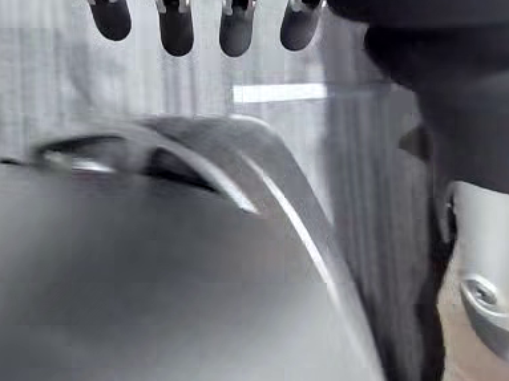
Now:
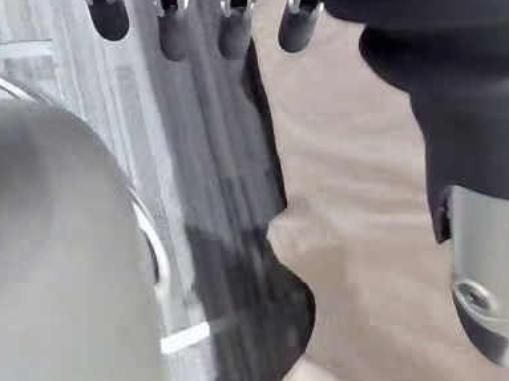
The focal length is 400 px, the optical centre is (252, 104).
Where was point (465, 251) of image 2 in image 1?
on the gripper
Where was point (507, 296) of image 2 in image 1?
on the gripper
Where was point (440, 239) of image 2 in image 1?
on the gripper
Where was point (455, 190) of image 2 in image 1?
on the gripper
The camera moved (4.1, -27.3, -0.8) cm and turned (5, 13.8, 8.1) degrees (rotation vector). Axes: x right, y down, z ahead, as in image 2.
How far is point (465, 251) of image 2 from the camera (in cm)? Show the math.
In image 1: it moves with the camera, so can't triangulate
Depth: about 7.5 cm
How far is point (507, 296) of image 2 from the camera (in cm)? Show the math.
In image 1: it moves with the camera, so can't triangulate
Depth: about 7.2 cm
